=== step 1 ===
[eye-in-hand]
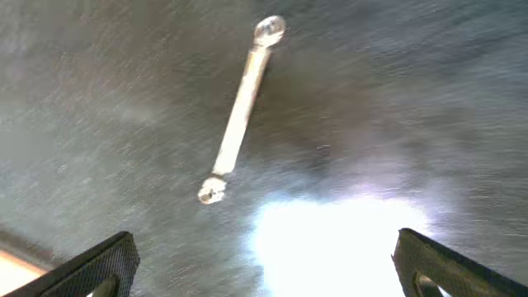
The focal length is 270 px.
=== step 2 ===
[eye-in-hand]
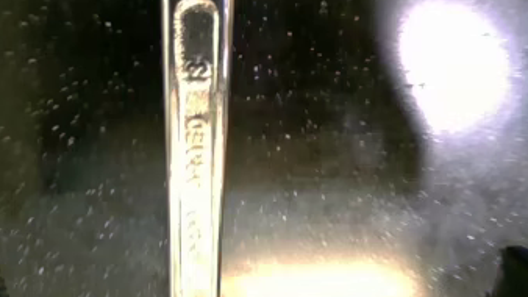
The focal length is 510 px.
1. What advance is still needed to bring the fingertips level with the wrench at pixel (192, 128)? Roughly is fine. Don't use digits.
Two centimetres
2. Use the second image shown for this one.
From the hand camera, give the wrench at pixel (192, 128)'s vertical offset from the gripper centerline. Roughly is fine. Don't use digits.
Up: two centimetres
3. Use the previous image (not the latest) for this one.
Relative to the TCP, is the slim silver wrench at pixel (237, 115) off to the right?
Nope
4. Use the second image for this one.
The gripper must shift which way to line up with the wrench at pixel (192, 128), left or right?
Left
